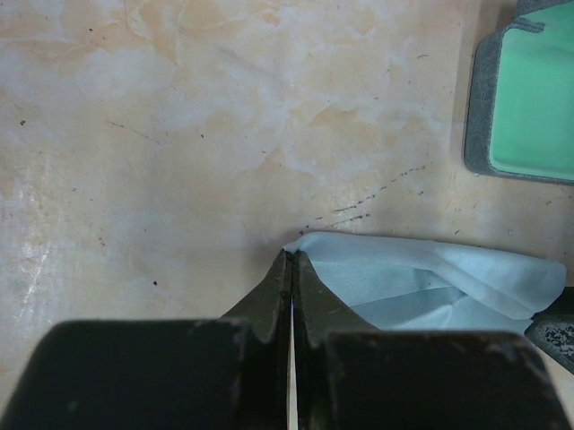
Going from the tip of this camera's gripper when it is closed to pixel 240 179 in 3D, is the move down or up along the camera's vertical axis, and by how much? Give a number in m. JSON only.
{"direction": "up", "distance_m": 0.034}

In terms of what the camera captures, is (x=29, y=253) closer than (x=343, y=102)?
Yes

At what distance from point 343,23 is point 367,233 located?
0.304 ft

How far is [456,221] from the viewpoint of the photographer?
17.2cm

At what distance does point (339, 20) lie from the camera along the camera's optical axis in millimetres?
150

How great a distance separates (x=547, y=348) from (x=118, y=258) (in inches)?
6.89

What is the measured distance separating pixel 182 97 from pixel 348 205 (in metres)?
0.083

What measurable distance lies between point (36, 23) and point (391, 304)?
17.8 cm

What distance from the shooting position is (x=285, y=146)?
149 millimetres

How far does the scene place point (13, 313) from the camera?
129 millimetres

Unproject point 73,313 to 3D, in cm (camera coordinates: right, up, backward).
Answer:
(-8.4, -3.8, -13.4)

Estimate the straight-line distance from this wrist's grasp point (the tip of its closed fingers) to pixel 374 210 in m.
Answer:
0.044

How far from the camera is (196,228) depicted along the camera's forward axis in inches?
5.61

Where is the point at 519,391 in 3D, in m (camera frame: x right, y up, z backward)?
(0.020, -0.015, -0.030)

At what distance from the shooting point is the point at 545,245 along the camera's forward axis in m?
0.187

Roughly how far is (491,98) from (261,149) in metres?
0.105

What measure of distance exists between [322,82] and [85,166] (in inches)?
3.95

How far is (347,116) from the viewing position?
15.4 cm

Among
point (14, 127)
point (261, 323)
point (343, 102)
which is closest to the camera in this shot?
point (261, 323)

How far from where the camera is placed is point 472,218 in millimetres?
174

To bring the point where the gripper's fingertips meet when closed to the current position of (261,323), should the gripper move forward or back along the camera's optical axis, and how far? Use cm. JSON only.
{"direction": "back", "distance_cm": 7.2}

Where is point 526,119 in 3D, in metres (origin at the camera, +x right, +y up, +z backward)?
(0.119, 0.049, -0.175)

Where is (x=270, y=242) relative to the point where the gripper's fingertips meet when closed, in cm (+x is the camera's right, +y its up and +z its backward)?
(-1.0, 0.8, -0.1)

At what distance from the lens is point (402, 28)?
157 mm

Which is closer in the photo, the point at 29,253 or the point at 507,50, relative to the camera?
the point at 29,253

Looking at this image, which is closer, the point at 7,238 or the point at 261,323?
the point at 261,323

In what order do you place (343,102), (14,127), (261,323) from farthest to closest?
(343,102) > (14,127) > (261,323)
